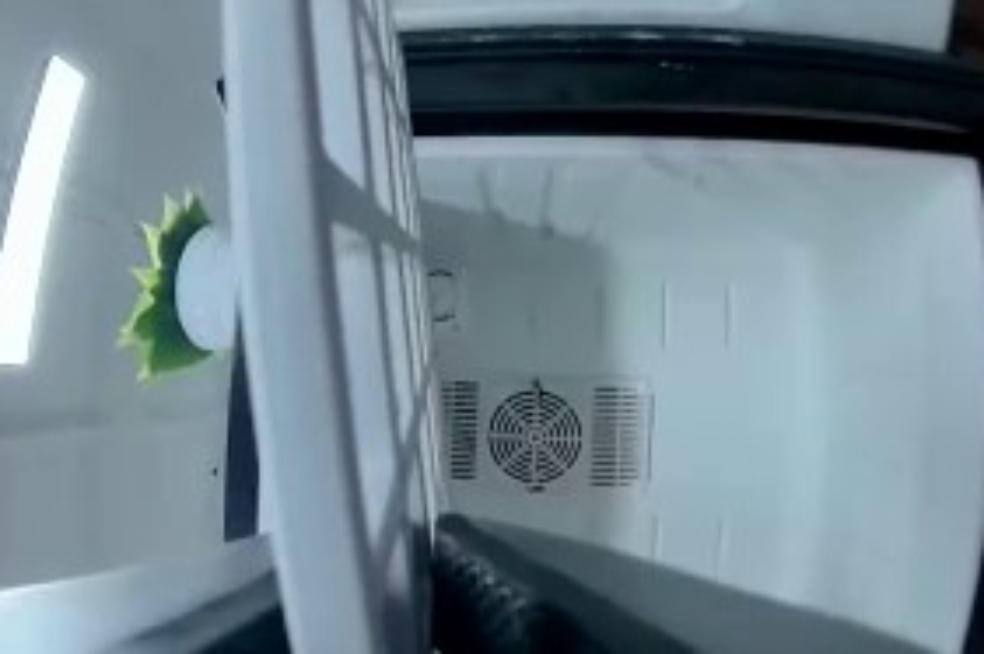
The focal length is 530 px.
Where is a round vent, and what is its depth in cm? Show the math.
Position in the image: (534, 435)
Opposite edges: (502, 470), (569, 403)
Size in the image = √((569 - 502)² + (470 - 403)²) = 95 px
Actual size ≈ 8.2 cm
Distance = focal length × actual size / size in the image = 530 × 8.2 / 95 = 45.7 cm
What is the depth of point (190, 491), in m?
3.998
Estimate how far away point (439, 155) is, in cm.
28.7
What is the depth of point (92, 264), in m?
3.017
